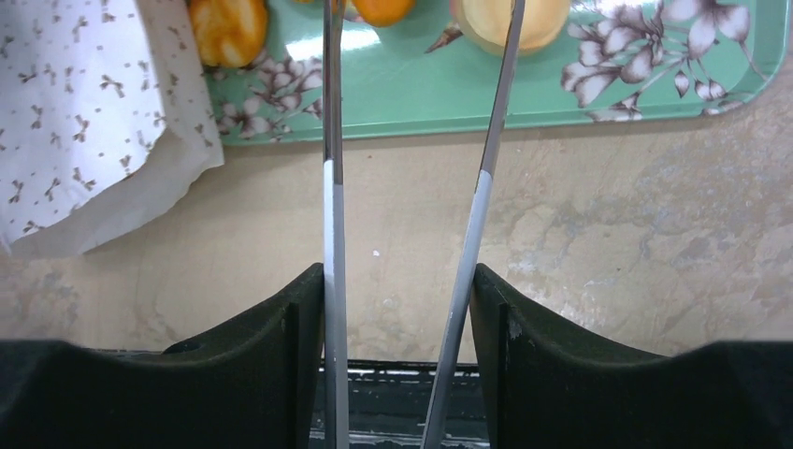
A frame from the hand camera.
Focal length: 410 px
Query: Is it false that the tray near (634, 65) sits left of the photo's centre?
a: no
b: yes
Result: b
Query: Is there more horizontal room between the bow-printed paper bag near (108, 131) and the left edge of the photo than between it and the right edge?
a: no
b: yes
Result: a
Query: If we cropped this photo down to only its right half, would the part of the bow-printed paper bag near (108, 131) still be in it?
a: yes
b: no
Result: b
